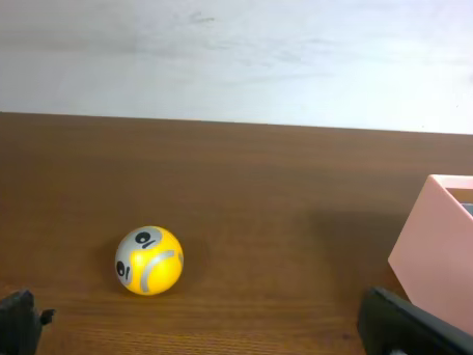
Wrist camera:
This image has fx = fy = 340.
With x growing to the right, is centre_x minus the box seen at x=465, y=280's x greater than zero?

no

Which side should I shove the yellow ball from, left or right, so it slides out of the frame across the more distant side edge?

left

